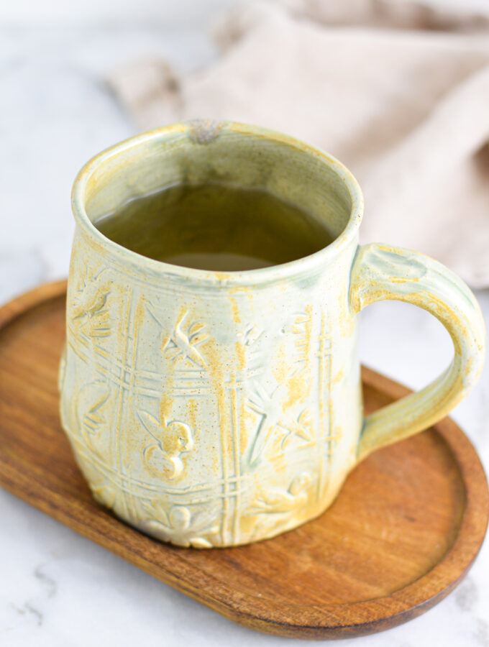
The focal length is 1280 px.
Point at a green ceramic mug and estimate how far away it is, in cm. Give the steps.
Position in the image: (236, 348)
Opposite edges: (187, 543), (290, 138)
Size in pixels = √((290 − 187)² + (543 − 138)²) = 418 px
Actual size ≈ 12.0 cm
Depth = focal length × actual size / size in pixels = 1280 × 12.0 / 418 = 36.7 cm
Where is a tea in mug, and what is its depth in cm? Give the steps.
Position in the image: (215, 228)
Opposite edges: (96, 222), (331, 237)
Size in pixels = √((331 − 96)² + (237 − 222)²) = 235 px
Actual size ≈ 7.6 cm
Depth = focal length × actual size / size in pixels = 1280 × 7.6 / 235 = 41.4 cm
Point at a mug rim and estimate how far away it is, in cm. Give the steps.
Position in the image: (216, 274)
Opposite edges: (71, 195), (360, 218)
Size in pixels = √((360 − 71)² + (218 − 195)²) = 290 px
Actual size ≈ 8.0 cm
Depth = focal length × actual size / size in pixels = 1280 × 8.0 / 290 = 35.3 cm
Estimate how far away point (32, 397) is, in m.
0.44
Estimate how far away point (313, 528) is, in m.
0.40
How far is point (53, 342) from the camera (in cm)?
46.7
